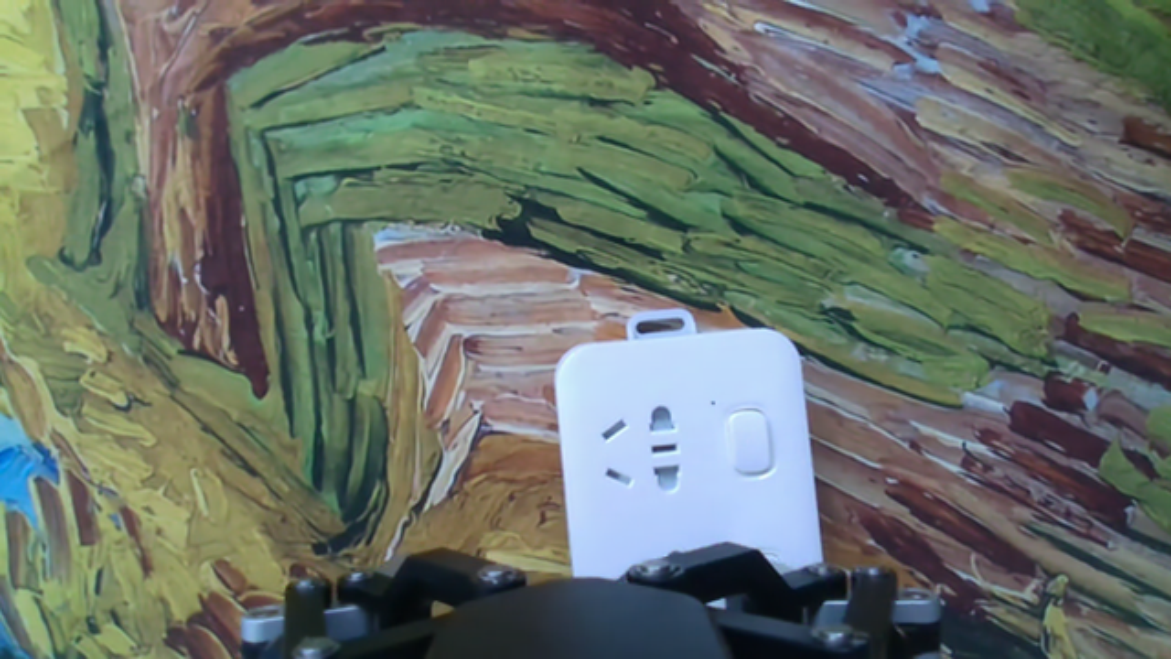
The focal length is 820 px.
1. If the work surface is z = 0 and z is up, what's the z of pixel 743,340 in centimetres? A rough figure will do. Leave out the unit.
3
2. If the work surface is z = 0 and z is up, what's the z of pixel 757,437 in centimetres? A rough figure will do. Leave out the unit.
3
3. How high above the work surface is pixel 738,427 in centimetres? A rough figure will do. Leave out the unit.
3
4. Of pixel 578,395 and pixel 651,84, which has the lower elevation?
pixel 651,84
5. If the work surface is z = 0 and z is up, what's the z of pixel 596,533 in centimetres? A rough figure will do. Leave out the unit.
3
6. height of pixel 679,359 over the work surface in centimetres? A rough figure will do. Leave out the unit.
3
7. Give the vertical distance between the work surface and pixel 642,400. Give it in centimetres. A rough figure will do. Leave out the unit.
3
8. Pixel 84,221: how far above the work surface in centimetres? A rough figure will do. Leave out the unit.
0
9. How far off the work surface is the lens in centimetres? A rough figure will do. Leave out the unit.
26
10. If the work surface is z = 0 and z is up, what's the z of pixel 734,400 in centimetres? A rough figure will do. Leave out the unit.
3
